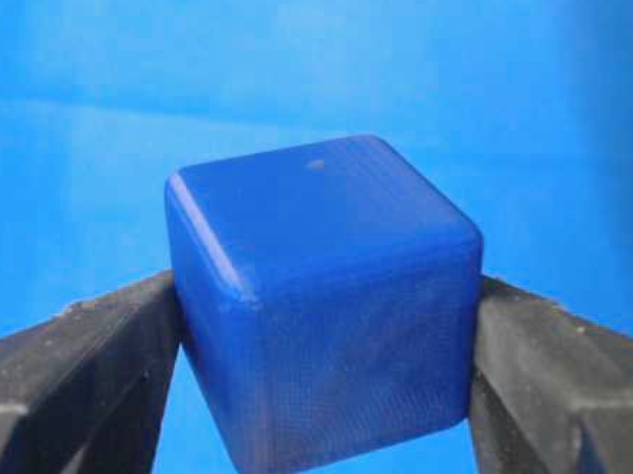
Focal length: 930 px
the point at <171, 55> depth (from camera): 22 inches
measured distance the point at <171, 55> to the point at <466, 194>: 8 inches
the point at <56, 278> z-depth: 19 inches
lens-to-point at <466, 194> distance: 22 inches
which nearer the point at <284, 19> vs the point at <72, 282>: The point at <72, 282>
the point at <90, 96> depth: 21 inches
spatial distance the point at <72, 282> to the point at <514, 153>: 11 inches
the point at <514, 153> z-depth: 23 inches
